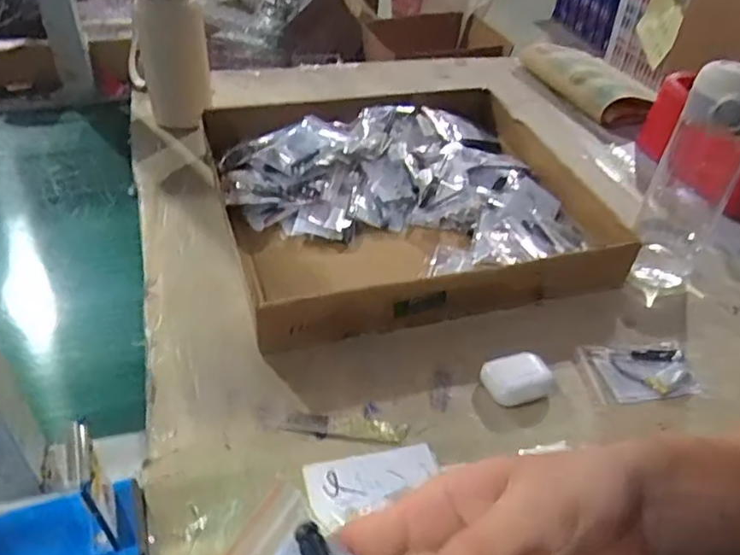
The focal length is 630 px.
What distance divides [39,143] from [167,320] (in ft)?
1.37

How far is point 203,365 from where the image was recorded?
547mm

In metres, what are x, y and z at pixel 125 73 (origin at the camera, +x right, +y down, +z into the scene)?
(-0.354, -0.296, 0.911)

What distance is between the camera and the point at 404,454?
1.624 feet

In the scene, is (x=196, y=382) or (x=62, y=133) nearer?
(x=196, y=382)

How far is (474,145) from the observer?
0.81 metres

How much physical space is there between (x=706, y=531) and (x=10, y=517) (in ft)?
1.36

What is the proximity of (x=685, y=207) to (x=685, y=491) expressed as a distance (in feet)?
1.46

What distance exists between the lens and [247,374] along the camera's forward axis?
0.54m

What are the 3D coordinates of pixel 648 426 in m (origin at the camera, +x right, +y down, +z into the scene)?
(0.236, 0.127, 0.537)

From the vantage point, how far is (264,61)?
1900 mm

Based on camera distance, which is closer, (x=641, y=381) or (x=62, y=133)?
(x=641, y=381)

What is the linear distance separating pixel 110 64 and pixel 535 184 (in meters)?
0.63

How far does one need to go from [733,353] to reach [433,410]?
0.979 feet

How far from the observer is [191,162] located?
790 mm

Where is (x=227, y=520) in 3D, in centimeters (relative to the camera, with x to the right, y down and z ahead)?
(-10.0, 17.0, 44.0)

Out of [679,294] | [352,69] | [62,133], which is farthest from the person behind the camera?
[352,69]

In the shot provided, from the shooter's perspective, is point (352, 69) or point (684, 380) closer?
point (684, 380)

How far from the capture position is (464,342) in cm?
60.6

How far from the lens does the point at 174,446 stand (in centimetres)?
48.7

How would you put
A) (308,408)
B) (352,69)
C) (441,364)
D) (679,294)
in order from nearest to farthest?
1. (308,408)
2. (441,364)
3. (679,294)
4. (352,69)

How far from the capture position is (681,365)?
0.57m

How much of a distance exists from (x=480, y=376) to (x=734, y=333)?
26.9cm
